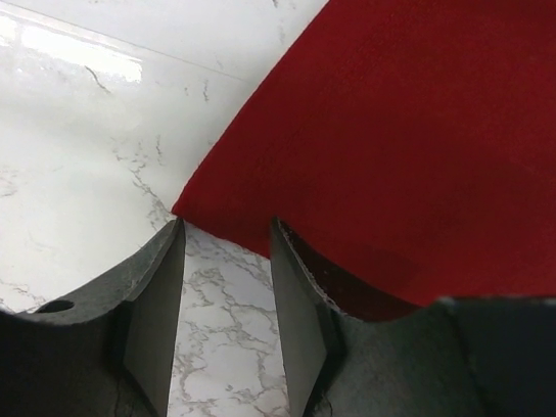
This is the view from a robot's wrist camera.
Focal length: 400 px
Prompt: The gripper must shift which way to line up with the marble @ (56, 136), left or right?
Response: Left.

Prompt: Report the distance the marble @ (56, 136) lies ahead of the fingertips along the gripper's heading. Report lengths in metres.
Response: Approximately 0.019 m.

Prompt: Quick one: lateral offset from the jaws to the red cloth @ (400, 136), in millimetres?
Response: Right: 60 mm.

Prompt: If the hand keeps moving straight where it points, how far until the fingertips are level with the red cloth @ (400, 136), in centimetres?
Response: Approximately 1.8 cm.

